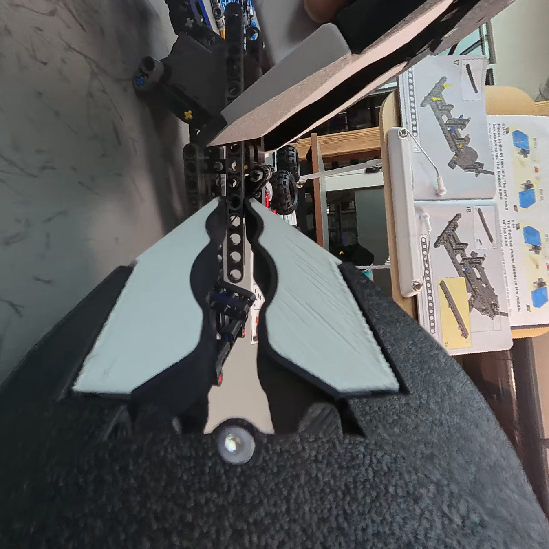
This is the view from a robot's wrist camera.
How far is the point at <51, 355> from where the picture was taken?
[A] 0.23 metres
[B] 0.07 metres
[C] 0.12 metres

[B] 0.07 metres

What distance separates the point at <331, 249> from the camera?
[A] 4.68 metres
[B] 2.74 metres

[B] 2.74 metres

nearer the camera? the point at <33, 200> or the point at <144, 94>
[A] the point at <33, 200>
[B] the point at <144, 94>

[A] the point at <33, 200>

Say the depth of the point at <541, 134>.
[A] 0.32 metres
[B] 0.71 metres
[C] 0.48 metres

[C] 0.48 metres

